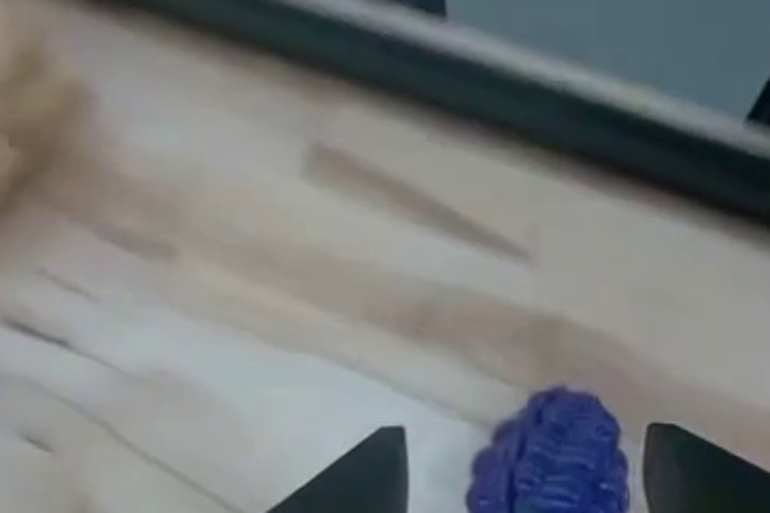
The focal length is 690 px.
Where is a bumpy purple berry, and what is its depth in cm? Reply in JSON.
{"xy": [556, 484], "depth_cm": 19.3}
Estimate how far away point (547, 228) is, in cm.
27.0
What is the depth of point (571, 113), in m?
0.272
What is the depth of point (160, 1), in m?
0.297
